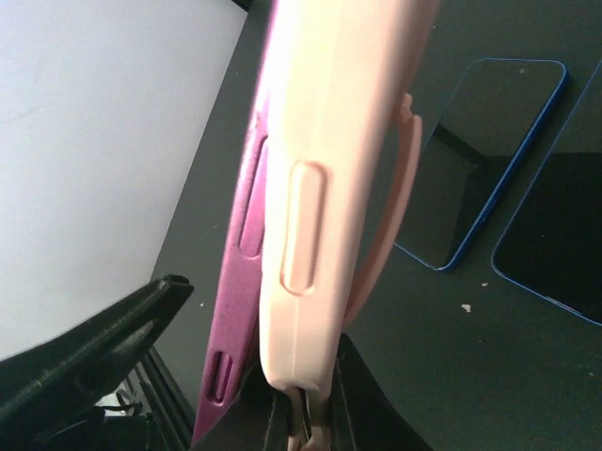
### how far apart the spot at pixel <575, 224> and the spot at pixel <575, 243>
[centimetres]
1.1 cm

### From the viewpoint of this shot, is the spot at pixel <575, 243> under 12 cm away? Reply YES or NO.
NO

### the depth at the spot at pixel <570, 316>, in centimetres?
18.5 cm

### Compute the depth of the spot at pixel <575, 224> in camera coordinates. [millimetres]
189 mm

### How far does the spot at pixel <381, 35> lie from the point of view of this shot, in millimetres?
52 mm

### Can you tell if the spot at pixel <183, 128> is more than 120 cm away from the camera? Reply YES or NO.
NO

